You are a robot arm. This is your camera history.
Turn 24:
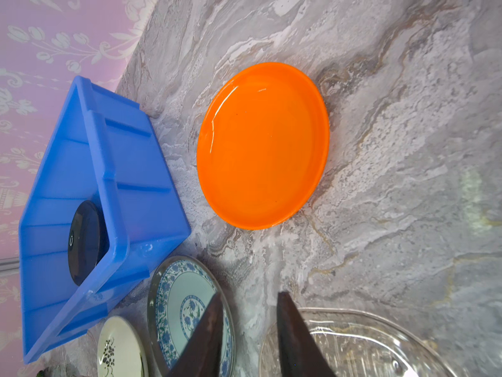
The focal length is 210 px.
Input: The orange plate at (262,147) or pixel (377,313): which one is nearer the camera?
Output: pixel (377,313)
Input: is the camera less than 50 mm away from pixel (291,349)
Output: no
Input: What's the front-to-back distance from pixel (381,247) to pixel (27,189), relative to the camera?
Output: 384 mm
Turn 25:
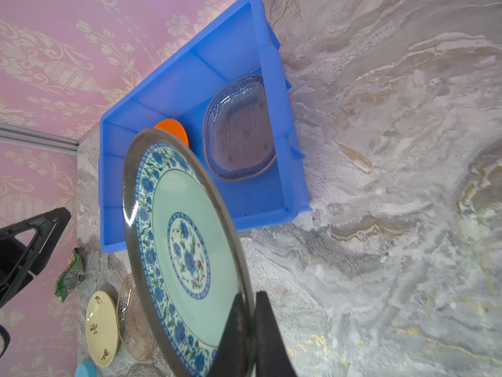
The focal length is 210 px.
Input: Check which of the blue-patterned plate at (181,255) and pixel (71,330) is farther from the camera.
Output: pixel (71,330)
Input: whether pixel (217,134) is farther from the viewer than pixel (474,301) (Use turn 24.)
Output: yes
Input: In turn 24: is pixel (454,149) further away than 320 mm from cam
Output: no
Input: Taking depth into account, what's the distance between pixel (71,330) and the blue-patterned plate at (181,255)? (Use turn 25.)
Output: 789 mm
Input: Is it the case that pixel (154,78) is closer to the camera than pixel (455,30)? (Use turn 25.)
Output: no
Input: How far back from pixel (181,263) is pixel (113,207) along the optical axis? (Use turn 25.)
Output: 238 mm
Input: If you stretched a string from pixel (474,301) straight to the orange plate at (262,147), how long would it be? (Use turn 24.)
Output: 182 mm
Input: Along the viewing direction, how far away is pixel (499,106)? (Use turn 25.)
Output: 196 mm
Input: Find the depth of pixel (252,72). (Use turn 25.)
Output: 335 mm
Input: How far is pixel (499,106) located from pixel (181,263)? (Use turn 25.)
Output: 307 mm
